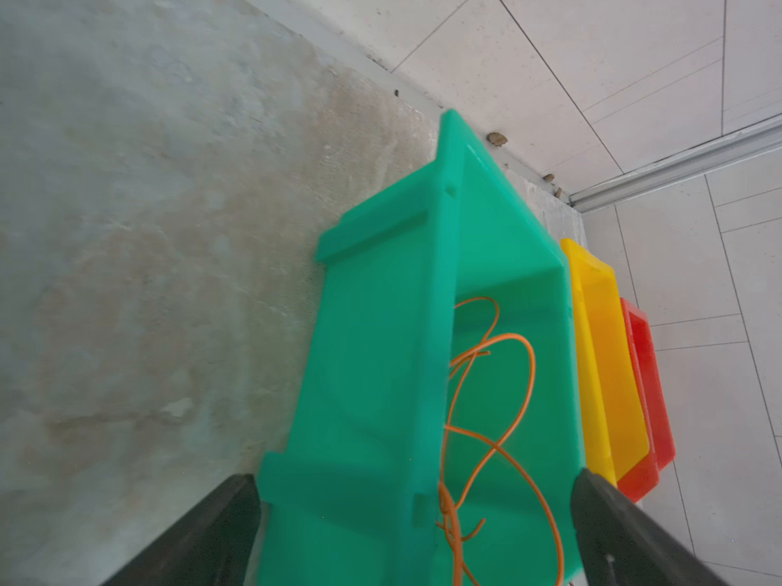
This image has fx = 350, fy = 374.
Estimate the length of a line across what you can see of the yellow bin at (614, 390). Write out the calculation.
True size ≈ 16.4 cm
Opposite edges: (594, 255), (620, 478)
Size in pixels = √((620 − 594)² + (478 − 255)²) = 225 px
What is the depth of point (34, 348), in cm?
9.2
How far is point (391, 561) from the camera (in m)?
0.083
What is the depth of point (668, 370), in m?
0.541
